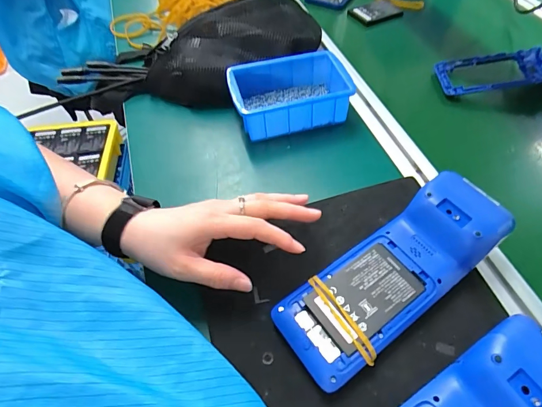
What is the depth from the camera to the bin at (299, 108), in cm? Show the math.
Edges: (234, 106), (352, 81)
Real size across the line of sight ~ 16.0 cm
Size in the image = sqrt((352 - 234)**2 + (106 - 81)**2) = 121 px
Focal length ~ 360 px
Distance from the camera = focal length * real size / size in the image = 360 * 16.0 / 121 = 47.6 cm
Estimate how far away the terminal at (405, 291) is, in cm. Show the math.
Edges: (296, 356), (483, 190)
Real size across the line of sight ~ 21.6 cm
Size in the image = sqrt((483 - 296)**2 + (356 - 190)**2) = 250 px
Distance from the camera = focal length * real size / size in the image = 360 * 21.6 / 250 = 31.1 cm
